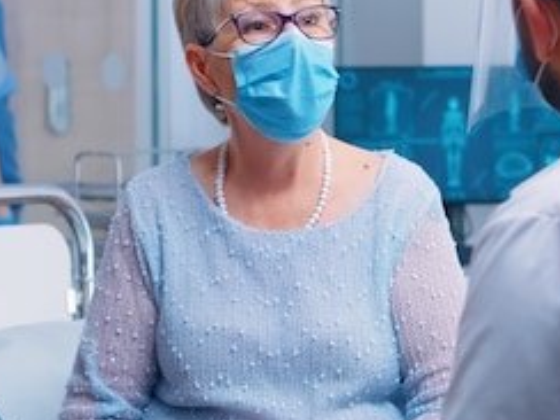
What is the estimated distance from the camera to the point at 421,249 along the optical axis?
8.97ft

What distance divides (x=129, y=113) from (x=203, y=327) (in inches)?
92.9

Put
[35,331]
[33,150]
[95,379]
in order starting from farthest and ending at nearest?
[33,150] > [35,331] > [95,379]

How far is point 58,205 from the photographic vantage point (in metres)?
3.73

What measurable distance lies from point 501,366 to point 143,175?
132cm

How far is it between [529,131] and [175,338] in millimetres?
2966

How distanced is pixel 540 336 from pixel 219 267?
3.92ft

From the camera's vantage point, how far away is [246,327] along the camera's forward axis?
8.71ft

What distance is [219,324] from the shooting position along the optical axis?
266 centimetres

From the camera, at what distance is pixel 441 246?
275 cm

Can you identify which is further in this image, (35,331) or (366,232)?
(35,331)

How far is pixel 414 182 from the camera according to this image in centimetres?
280

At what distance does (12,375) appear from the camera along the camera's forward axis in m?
3.02

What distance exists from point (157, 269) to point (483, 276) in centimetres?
117

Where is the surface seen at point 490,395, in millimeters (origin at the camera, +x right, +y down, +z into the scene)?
(162, 143, 1553)

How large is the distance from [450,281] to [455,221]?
2757mm

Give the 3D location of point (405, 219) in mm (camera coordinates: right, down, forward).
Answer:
(170, 13, 2750)

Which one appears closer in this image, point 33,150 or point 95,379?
point 95,379

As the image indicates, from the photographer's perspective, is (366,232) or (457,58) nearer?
(366,232)

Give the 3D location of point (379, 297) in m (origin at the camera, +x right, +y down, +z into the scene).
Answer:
(0.13, 0.12, 2.69)

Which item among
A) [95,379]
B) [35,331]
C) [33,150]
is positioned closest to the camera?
[95,379]

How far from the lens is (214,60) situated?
9.06ft

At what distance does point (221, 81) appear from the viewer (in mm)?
2758
